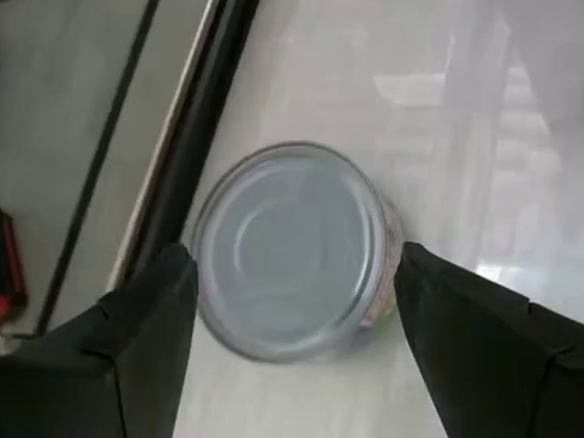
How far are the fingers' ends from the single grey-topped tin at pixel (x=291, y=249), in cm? around 6.3 cm
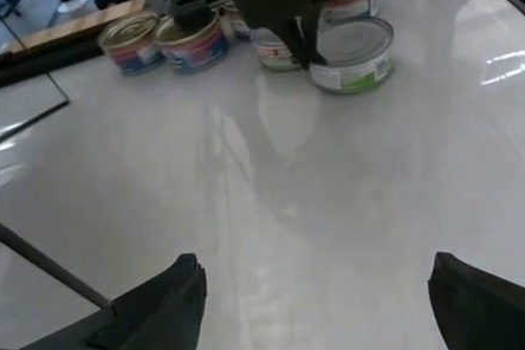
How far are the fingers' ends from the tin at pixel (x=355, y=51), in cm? around 30.7 cm
